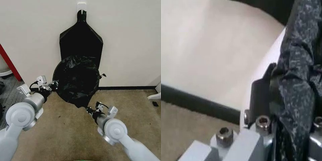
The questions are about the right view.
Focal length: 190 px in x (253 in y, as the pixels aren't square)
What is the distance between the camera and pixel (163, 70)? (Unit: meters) Approximately 0.512 meters
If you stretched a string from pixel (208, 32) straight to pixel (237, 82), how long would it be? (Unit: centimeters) Approximately 15.5 centimeters
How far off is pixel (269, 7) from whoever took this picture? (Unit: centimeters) Approximately 35.7 centimeters
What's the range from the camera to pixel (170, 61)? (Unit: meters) Approximately 0.493 meters
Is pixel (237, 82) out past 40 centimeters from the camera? Yes
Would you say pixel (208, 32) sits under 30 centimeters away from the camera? No
